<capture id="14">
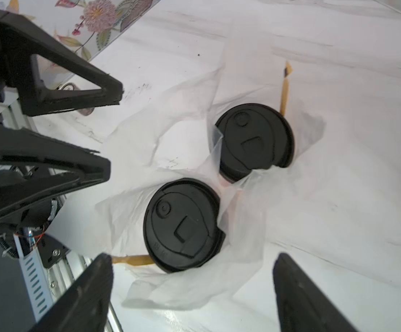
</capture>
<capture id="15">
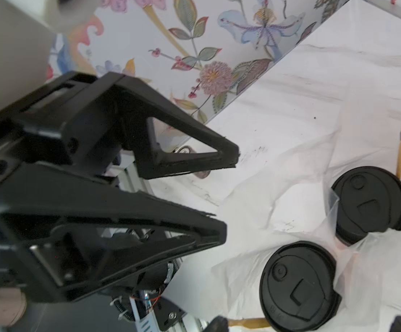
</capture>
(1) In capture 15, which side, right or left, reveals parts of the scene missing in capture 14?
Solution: left
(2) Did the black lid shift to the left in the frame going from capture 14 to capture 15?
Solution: no
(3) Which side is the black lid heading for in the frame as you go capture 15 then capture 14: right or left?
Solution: left
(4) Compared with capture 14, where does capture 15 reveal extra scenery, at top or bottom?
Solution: top
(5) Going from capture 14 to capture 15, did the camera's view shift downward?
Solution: no
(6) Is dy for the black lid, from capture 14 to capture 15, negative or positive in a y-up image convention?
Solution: negative
